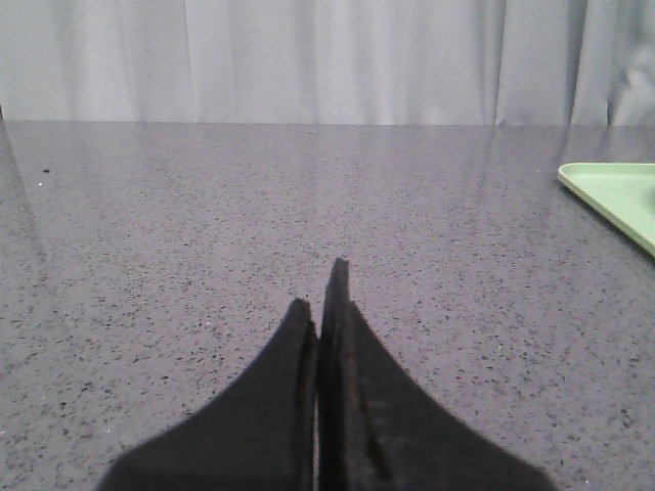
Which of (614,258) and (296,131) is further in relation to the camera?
(296,131)

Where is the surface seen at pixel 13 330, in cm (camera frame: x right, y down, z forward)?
(-16.6, 5.7, 26.7)

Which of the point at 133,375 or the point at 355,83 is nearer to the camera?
the point at 133,375

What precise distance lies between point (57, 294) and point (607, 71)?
0.731m

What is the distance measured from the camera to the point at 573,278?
31.9cm

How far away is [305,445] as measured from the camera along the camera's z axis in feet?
0.238

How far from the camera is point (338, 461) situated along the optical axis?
0.077 m

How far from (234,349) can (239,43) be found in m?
0.547

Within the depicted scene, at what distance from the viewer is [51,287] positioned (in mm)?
308

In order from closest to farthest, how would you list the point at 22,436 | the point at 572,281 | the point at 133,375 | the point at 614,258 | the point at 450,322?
the point at 22,436
the point at 133,375
the point at 450,322
the point at 572,281
the point at 614,258

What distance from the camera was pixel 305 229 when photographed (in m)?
0.390

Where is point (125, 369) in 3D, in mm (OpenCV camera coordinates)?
(-96, 69, 239)

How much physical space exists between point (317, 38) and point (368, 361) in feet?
2.185

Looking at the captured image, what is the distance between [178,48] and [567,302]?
60.7 cm

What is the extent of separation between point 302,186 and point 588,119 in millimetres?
487

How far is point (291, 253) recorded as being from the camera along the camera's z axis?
13.82 inches

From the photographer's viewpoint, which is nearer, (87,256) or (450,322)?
(450,322)

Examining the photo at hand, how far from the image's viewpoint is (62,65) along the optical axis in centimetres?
71.7

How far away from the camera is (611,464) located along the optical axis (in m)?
0.189

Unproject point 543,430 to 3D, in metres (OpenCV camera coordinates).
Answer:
(0.087, 0.084, 0.205)

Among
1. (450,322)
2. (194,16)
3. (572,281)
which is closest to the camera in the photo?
(450,322)

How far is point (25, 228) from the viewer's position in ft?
1.285

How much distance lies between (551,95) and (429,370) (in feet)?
1.995
